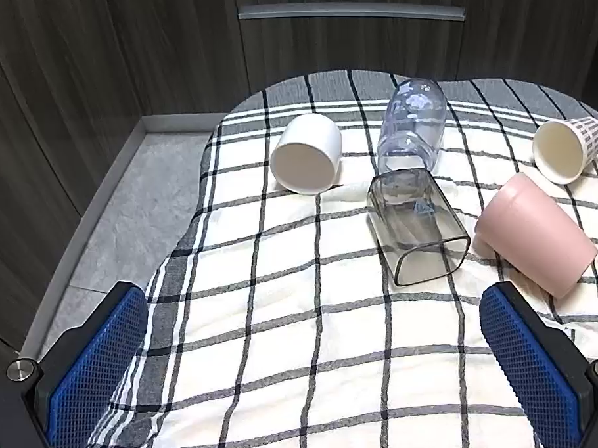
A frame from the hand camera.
If the pink cup at (524, 224) and the white cup at (305, 159) swapped places, which way would the pink cup at (524, 224) have to move across the image, left or right?
=> left
The pink cup at (524, 224) would linger in the frame longest under a pan in which direction, left or right?
=> right
